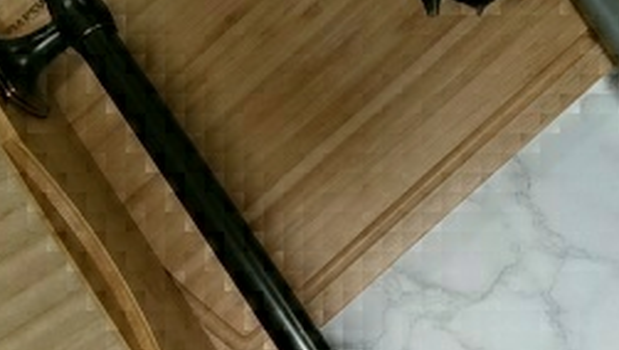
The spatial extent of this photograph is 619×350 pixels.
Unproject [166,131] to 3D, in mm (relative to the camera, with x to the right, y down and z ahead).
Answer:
(-72, -22, 383)

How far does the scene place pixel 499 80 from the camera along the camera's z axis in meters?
0.434

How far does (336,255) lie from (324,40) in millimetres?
125

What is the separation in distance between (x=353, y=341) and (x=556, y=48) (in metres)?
0.203

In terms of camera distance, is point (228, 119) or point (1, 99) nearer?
point (1, 99)

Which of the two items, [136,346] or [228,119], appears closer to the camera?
[136,346]

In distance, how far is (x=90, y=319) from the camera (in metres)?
0.436

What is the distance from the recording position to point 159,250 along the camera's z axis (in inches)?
17.34

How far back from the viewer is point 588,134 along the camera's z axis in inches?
17.15

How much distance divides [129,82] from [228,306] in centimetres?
13.9

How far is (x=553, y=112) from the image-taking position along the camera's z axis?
43.2 centimetres

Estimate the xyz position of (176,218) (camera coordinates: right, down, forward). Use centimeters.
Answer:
(-7.7, 2.5, 44.1)

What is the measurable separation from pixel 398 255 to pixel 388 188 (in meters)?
0.038

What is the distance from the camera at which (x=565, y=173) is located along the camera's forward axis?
1.429 feet

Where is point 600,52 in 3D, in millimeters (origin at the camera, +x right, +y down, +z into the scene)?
(165, -69, 431)

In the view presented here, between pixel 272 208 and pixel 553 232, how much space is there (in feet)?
0.526

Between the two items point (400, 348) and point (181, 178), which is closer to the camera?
point (181, 178)

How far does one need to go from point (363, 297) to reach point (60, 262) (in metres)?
0.175

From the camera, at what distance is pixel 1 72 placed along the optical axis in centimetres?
38.0

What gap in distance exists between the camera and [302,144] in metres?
0.440

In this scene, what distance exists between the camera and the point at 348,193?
437mm
